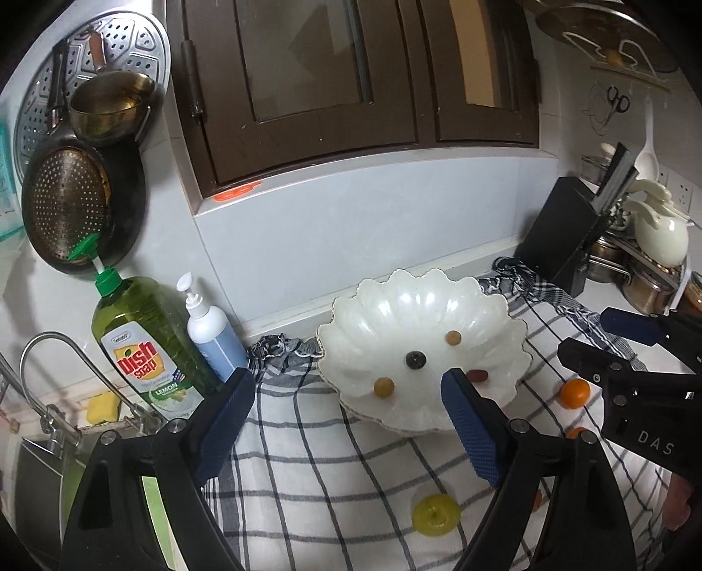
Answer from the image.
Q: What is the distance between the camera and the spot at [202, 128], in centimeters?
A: 28.3cm
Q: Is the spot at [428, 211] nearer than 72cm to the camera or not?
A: Yes
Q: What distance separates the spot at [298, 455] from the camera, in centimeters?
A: 28.7cm
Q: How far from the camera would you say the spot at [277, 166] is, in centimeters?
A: 35.7cm
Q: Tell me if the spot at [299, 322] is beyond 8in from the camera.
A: Yes
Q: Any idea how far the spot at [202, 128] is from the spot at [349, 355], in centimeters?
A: 39.1cm
